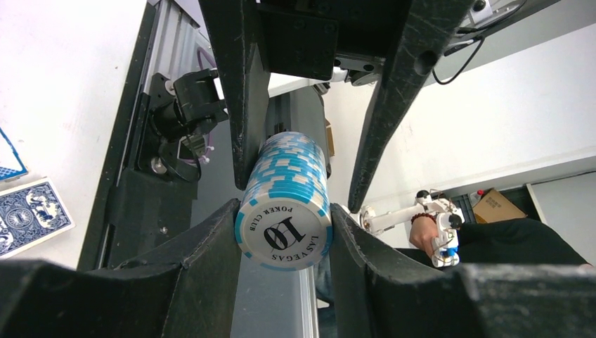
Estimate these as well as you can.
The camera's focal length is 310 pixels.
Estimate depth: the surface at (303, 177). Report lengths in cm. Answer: It's about 12.8cm away.
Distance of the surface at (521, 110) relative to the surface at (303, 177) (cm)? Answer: 259.3cm
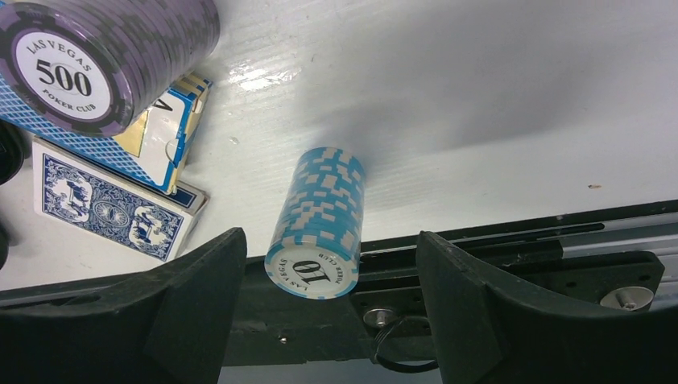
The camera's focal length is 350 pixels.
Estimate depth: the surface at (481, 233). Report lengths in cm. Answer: It's about 21.7cm away.
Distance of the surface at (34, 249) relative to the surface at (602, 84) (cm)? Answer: 39.7cm
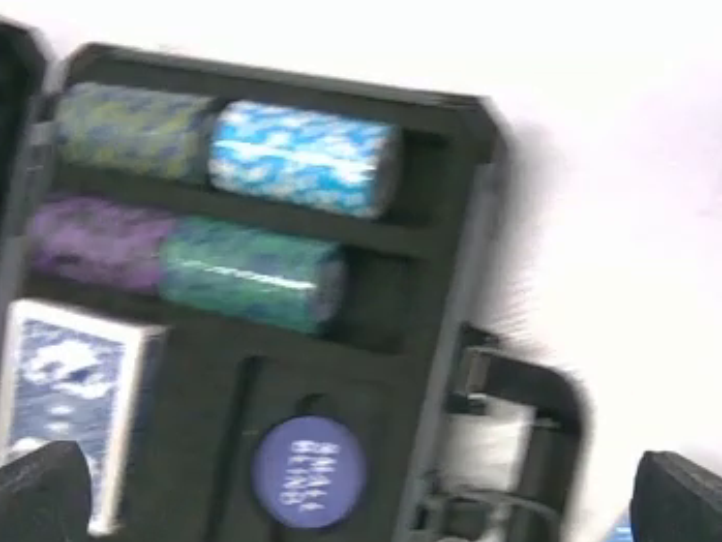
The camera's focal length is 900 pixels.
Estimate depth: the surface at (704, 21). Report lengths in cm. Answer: It's about 39.6cm away.
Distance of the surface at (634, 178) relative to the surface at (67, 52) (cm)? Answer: 30.1cm
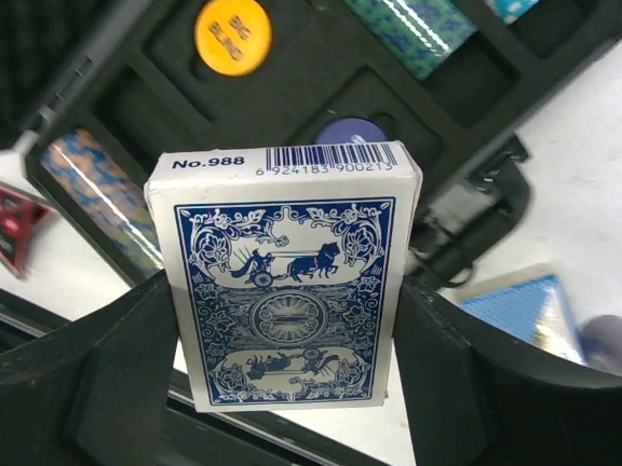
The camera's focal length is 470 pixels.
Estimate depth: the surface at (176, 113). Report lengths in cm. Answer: It's about 28.3cm away.
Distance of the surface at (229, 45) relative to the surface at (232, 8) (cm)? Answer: 2.2cm
